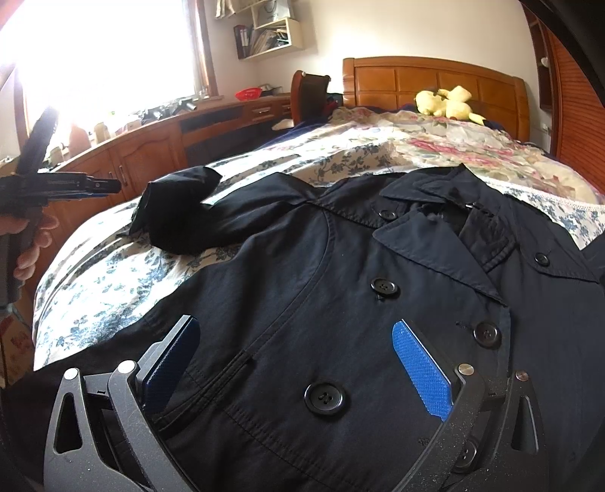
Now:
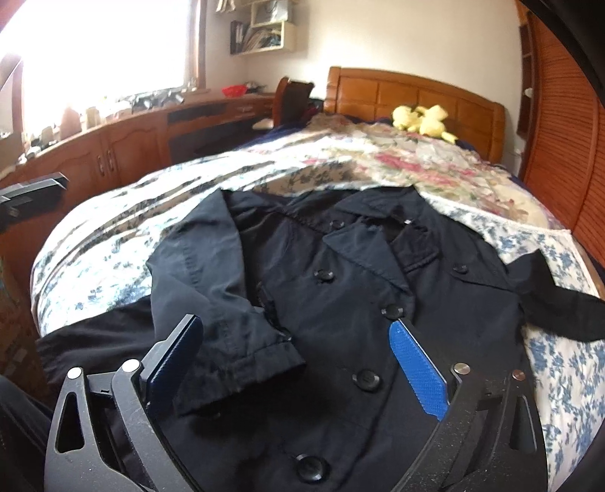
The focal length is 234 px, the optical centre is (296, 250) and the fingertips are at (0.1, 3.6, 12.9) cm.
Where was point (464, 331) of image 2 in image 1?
[568, 344]
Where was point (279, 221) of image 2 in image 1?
[312, 216]
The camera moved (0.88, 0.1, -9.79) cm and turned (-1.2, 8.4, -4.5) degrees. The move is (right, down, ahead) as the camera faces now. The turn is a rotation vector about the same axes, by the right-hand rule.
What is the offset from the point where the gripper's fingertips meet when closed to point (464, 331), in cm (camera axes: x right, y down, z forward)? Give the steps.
Same point in image 1: (568, 344)
Lens distortion: too large to triangulate
Depth ≈ 20.3 cm
Right of the camera ≈ 19.2 cm
Down from the camera ≈ 9.2 cm
From the fingertips = (right, down, depth) - fingertips = (19.2, 9.2, 20.3) - (0.1, 3.6, 12.9) = (19.1, 5.6, 7.4) cm
If I closed now, would that point be between the fingertips? no
